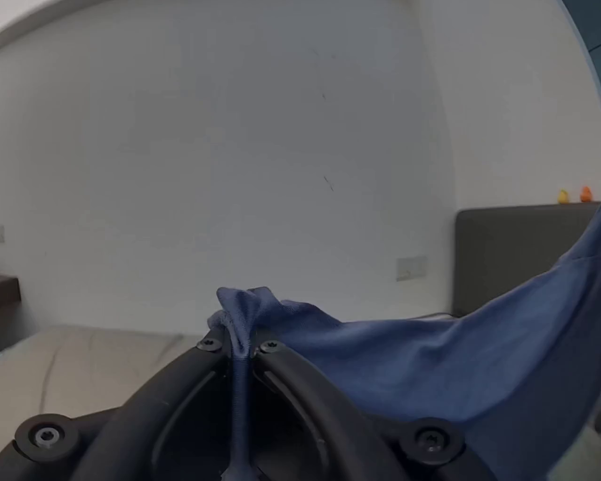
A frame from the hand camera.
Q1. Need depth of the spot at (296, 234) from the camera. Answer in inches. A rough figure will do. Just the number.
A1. 42

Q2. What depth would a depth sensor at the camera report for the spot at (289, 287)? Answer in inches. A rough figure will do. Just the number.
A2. 43

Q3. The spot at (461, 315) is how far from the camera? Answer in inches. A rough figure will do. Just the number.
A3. 44

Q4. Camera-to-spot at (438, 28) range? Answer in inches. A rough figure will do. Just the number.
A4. 38

